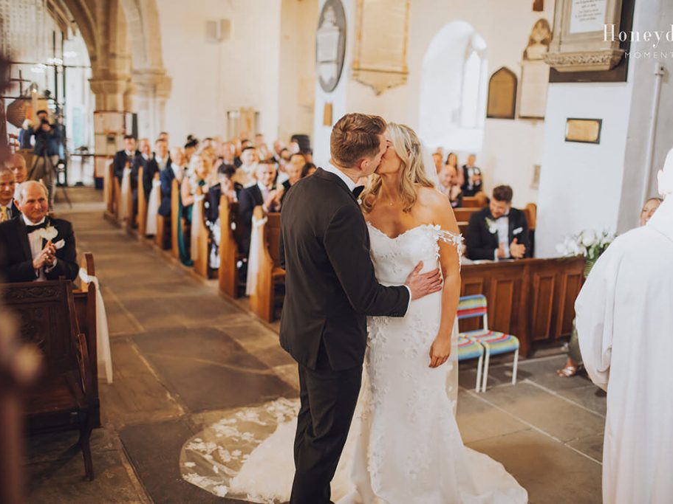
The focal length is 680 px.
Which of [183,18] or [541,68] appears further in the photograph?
[183,18]

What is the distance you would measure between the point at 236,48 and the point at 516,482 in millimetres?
13511

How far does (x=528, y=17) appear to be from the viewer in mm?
10955

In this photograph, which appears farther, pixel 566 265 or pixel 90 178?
pixel 90 178

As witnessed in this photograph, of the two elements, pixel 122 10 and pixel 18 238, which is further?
pixel 122 10

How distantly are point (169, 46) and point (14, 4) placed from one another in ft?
48.5

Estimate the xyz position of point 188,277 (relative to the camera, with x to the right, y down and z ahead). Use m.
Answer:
(-1.89, 0.33, 8.71)

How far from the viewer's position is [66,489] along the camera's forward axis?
353 centimetres

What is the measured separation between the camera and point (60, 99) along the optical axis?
101 ft

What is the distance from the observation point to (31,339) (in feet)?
12.6

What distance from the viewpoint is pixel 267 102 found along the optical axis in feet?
52.4

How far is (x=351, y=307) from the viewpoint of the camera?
2808 millimetres

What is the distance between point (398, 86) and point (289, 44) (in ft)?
28.3

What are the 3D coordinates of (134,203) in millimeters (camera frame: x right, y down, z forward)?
(-3446, -833, 11673)

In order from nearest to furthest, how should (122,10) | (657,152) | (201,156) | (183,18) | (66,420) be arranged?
1. (66,420)
2. (657,152)
3. (201,156)
4. (183,18)
5. (122,10)

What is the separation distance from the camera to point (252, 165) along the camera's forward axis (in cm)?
910

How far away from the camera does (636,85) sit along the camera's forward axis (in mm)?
5927

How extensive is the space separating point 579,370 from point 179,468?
11.4 feet

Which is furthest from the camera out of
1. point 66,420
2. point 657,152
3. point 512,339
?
point 657,152

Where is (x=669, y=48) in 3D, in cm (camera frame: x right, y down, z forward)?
(292, -179, 595)

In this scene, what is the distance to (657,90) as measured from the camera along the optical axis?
235 inches

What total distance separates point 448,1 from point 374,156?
1077 centimetres

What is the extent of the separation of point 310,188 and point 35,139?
41.5 feet
